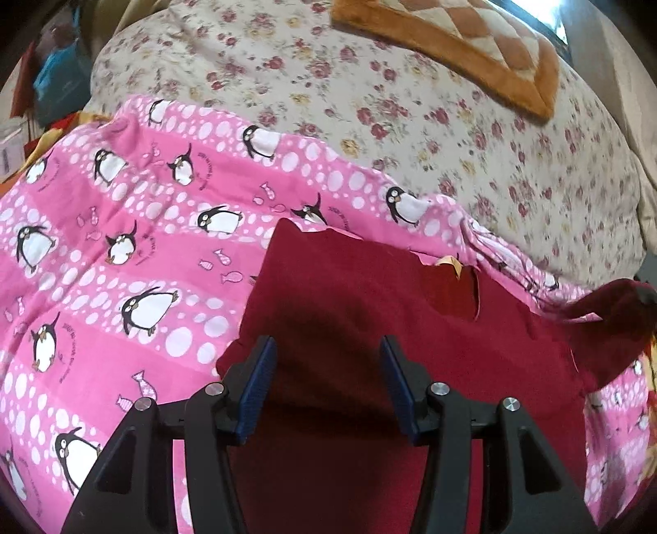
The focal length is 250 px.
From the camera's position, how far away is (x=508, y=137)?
0.29m

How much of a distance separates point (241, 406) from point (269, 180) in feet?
0.89

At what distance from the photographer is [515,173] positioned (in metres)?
0.30

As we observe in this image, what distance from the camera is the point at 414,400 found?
0.229 feet

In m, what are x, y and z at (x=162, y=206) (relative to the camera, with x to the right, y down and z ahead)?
(-0.197, -0.083, 0.246)

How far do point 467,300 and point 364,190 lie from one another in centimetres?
17.7

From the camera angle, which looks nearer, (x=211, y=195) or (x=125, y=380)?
(x=125, y=380)

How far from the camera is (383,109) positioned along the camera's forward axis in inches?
11.10

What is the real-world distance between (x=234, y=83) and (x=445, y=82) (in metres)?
0.32

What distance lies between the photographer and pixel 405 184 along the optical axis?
298 millimetres

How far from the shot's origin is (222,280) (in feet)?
0.68

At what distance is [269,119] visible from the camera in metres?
0.29

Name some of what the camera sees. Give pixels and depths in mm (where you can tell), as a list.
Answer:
- orange-bordered cushion (472, 54)
- floral quilt (411, 123): 284 mm
- pink penguin-print sheet (123, 247): 205 mm
- tan label (450, 261): 276 mm

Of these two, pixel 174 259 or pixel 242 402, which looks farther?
pixel 174 259

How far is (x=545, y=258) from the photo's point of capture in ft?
0.99

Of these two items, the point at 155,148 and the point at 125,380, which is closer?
the point at 125,380

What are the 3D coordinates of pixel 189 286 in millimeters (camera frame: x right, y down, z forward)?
(-116, 9, 189)

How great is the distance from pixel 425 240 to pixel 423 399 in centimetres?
25.7
